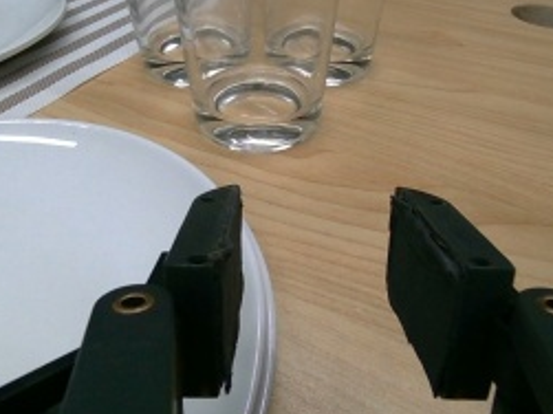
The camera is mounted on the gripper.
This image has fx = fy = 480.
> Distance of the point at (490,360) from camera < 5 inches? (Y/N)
Y.
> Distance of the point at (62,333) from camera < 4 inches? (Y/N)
N.
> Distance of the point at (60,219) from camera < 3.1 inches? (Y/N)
N.
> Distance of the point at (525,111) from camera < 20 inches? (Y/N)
Y.
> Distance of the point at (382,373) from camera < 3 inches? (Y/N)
N.
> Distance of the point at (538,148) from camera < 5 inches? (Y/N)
N.
